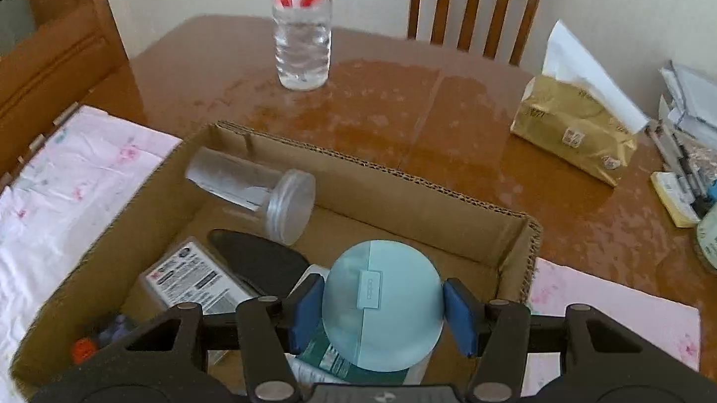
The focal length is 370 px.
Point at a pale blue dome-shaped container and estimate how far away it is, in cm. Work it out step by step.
Location: (384, 296)
Endpoints: (383, 240), (383, 371)
Size in the image = 371 − 240 = 131 px
Actual size ≈ 4.9 cm
Depth = focal length × actual size / size in the image = 370 × 4.9 / 131 = 13.8 cm
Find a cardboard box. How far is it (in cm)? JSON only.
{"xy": [475, 242], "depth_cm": 24.5}
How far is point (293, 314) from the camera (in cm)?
9.9
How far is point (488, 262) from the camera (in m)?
0.255
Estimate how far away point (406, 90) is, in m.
0.411
